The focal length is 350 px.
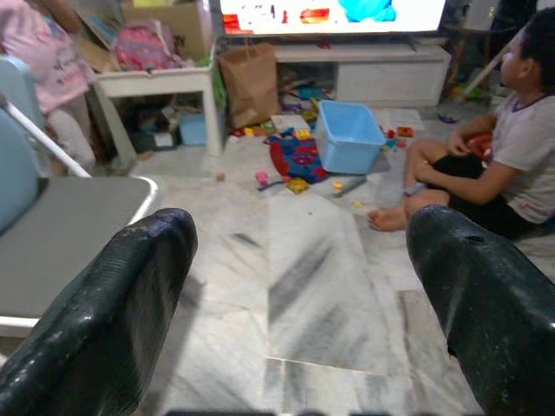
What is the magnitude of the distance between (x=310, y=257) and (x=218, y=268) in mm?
298

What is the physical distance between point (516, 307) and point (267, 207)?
129.8 centimetres

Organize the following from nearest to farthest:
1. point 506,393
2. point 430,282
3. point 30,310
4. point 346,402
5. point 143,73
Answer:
point 506,393 < point 430,282 < point 30,310 < point 346,402 < point 143,73

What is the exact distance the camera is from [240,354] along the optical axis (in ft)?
3.028

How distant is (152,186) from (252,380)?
528mm

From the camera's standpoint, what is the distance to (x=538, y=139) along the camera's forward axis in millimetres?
1007

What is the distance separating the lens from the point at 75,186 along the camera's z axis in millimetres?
839

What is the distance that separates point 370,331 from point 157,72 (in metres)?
1.198

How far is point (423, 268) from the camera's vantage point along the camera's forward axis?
0.093 meters

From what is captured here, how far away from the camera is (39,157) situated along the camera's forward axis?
0.868m

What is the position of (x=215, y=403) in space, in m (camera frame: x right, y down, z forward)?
(-0.148, 0.464, 0.836)

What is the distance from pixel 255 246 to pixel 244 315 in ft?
0.867

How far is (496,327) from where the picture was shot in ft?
0.215

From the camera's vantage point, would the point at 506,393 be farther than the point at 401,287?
No

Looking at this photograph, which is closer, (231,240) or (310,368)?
(310,368)

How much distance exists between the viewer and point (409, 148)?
1446mm

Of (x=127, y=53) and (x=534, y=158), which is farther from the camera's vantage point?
(x=127, y=53)

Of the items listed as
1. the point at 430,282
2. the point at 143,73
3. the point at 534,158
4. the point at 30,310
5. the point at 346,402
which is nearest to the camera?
the point at 430,282

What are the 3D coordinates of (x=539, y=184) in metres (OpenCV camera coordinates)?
(0.796, -0.070, 1.073)

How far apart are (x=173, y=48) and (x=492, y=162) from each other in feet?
4.082

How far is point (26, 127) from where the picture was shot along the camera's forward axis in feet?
2.693

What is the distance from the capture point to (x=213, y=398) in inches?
33.23

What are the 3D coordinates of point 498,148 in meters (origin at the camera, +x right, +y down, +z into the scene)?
(0.717, -0.191, 1.149)
